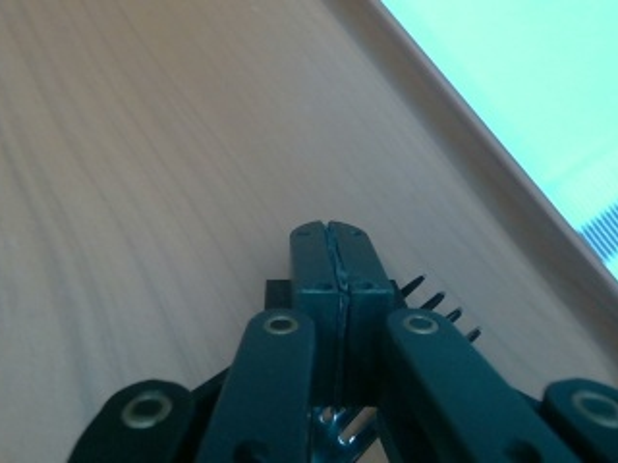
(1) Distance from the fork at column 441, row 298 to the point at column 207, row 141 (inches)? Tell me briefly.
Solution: Close to 3.2 inches.
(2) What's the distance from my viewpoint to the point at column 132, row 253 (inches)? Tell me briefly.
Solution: 4.6 inches or so.
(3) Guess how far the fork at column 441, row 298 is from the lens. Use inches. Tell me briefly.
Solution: About 4.6 inches.
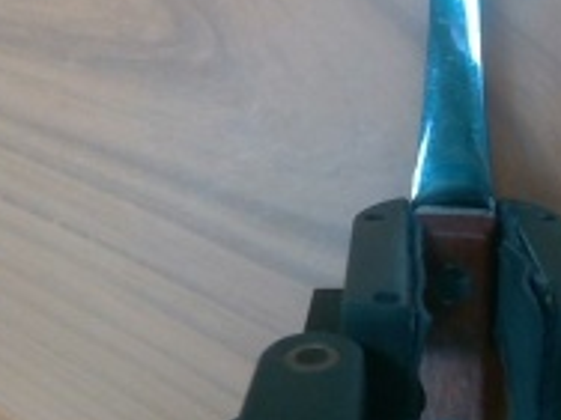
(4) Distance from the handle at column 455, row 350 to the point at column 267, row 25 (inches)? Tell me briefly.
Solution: Close to 2.6 inches.
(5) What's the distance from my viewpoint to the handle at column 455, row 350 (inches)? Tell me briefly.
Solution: 3.5 inches or so.
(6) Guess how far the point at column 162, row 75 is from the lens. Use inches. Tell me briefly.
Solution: About 5.1 inches.
